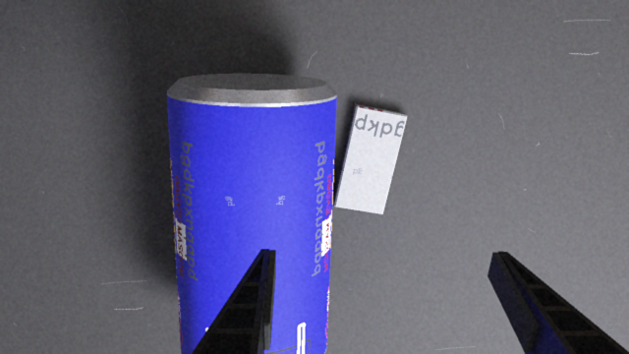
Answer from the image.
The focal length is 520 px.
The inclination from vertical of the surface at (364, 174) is 90 deg.
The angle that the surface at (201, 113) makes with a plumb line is 60 deg.
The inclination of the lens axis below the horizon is 72 deg.
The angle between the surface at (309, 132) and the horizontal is 38 deg.
